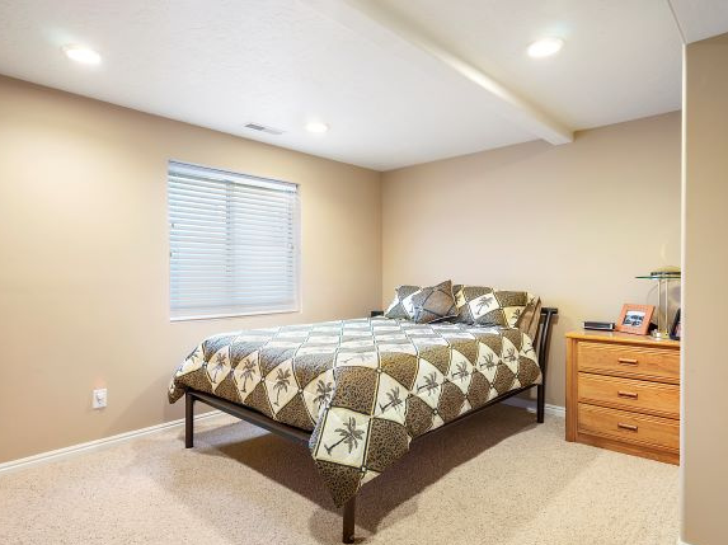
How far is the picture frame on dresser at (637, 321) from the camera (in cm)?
300.8
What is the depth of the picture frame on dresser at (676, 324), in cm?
275.4
